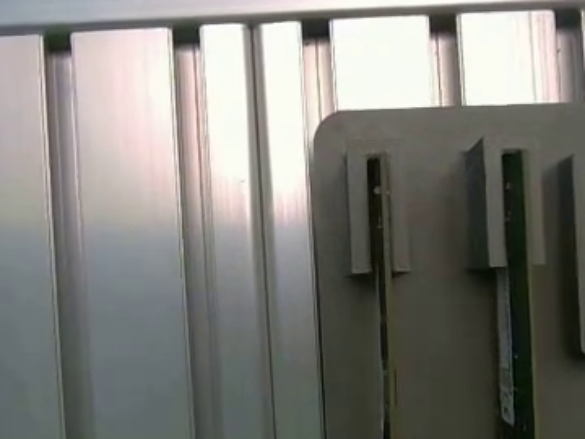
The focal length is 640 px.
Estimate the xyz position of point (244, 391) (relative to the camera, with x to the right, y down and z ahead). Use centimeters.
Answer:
(-1.5, 5.3, 19.4)

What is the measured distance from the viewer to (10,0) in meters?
0.21

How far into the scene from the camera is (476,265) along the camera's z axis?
178 millimetres

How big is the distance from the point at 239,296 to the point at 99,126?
2.68 inches

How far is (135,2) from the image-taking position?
0.21 m

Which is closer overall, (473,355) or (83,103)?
(473,355)

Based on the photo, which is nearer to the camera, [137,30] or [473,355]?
[473,355]

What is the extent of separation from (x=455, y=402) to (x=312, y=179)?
79 mm

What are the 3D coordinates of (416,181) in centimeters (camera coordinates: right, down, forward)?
(3.7, -1.1, 19.0)

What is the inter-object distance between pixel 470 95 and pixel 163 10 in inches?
3.89

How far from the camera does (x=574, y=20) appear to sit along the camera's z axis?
0.20 meters

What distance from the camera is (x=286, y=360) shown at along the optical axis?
7.63 inches

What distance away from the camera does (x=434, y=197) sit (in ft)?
0.62

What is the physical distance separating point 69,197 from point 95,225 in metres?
0.01

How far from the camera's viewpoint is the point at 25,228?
204 mm

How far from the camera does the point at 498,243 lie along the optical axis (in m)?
0.17

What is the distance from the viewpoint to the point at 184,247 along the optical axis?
0.20 metres

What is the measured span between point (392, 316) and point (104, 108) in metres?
0.11

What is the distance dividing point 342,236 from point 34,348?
0.10m

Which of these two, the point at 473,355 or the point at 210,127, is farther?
the point at 210,127

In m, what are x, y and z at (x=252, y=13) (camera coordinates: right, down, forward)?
(-0.012, -0.063, 0.208)
